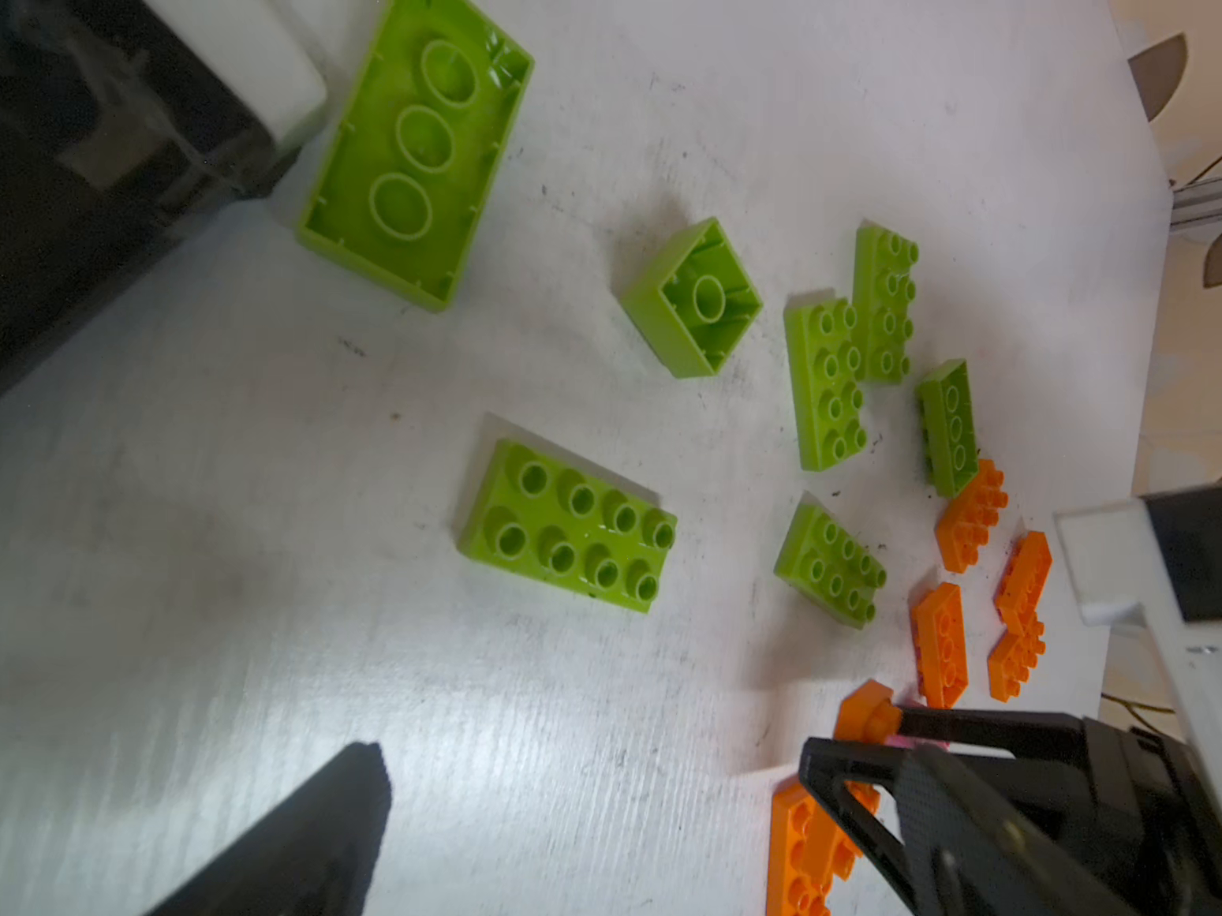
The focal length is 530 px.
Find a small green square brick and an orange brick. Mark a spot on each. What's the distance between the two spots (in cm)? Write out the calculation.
Small green square brick: at (691, 304), depth: about 15.6 cm
Orange brick: at (970, 517), depth: about 30.5 cm
Gap across the image: about 18.9 cm
Depth gap = 30.5 - 15.6 = 14.9 cm
Distance = sqrt(gap across the image^2 + depth gap^2) = sqrt(18.9^2 + 14.9^2) = 24.1 cm
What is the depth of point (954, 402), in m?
0.278
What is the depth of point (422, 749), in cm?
13.9
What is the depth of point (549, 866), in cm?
16.5
